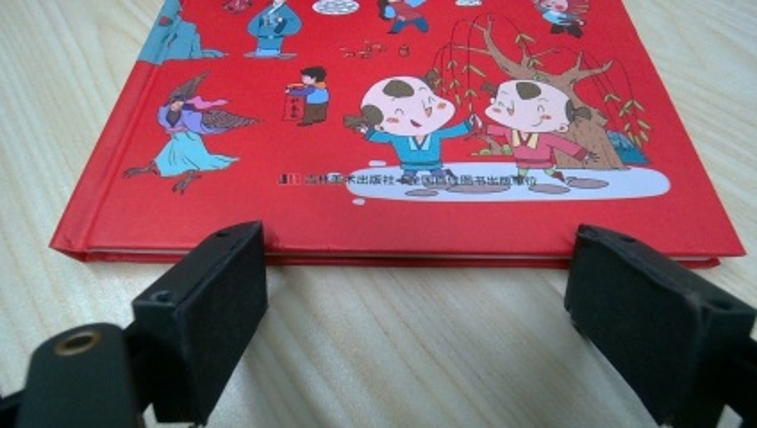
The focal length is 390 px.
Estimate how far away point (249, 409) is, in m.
0.089
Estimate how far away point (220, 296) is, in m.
0.067
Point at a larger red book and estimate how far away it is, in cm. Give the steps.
Position in the image: (424, 131)
Opposite edges: (102, 132), (684, 132)
Size in pixels = 684 − 102 = 582 px
Physical size ≈ 16.2 cm
Distance from the camera = focal length × physical size / size in pixels = 390 × 16.2 / 582 = 10.9 cm
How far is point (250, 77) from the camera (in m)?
0.118
